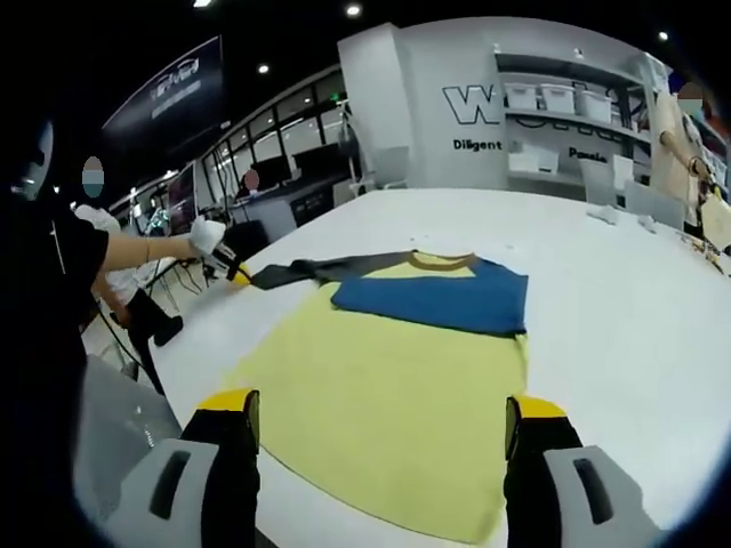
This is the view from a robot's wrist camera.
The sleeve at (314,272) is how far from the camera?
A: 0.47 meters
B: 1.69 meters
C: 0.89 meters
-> A
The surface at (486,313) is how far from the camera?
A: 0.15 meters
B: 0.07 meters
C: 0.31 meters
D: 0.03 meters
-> C
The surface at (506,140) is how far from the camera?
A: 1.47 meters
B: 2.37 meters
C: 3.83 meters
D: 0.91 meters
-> A
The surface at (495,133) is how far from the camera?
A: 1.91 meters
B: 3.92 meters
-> A
